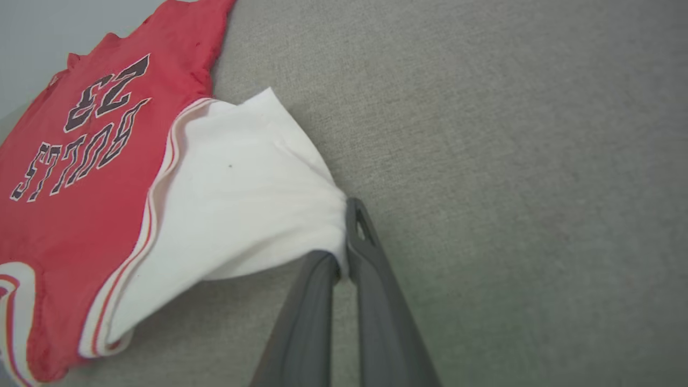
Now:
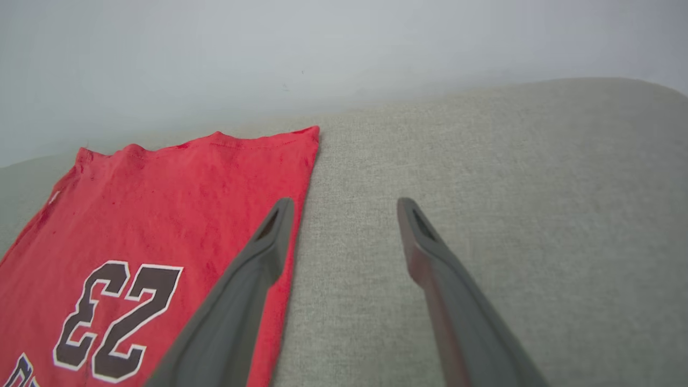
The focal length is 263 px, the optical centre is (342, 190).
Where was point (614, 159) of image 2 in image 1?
out of view
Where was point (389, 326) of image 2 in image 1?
[291, 22]
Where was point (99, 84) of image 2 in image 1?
[68, 25]
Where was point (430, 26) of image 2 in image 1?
out of view
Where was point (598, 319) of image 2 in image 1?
out of view
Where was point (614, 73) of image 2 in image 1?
out of view
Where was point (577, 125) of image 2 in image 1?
out of view
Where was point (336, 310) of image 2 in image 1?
[257, 30]
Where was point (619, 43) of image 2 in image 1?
out of view
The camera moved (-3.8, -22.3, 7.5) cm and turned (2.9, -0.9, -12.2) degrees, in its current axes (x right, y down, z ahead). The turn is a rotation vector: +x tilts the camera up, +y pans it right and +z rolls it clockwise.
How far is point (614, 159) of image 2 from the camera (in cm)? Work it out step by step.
In image 1: out of view, so can't triangulate
Depth ≈ 20.0 cm
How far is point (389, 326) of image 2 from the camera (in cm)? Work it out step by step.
In image 1: (291, 22)
Lens distortion: small
Corrected for the turn = (291, 22) rotated by (-2.9, 0.9, 12.2) degrees = (331, 34)
Parallax in y = 34 − 326 = -292 px
Pixels from centre = 34 − 190 = -156 px
Depth = (focal length × move down − pixels from centre × move ahead) ÷ parallax = (263 × (-22.3) − (-156) × 7.5) ÷ (-292) = (-5864.9 − (-1170)) ÷ (-292) = -4694.9 ÷ (-292) = 16.1 cm
